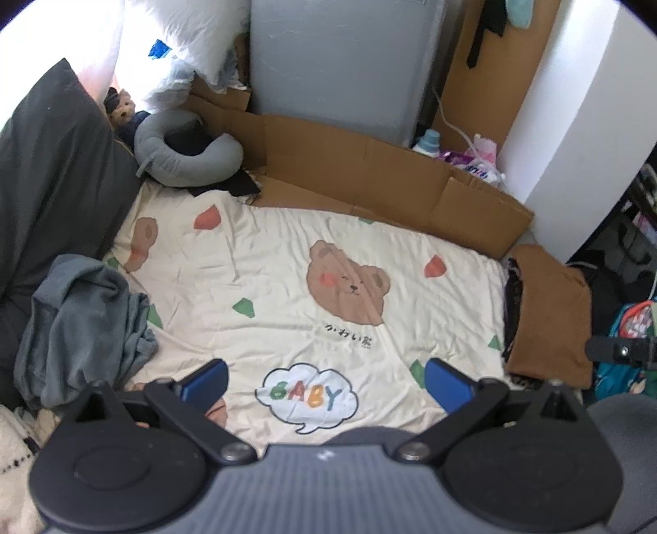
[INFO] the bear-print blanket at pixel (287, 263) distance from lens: 68.2 centimetres
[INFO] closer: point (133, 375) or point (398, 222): point (133, 375)
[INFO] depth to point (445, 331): 62.8 centimetres
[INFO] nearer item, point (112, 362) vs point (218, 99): point (112, 362)
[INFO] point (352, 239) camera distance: 74.3 centimetres
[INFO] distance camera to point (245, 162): 84.7 centimetres
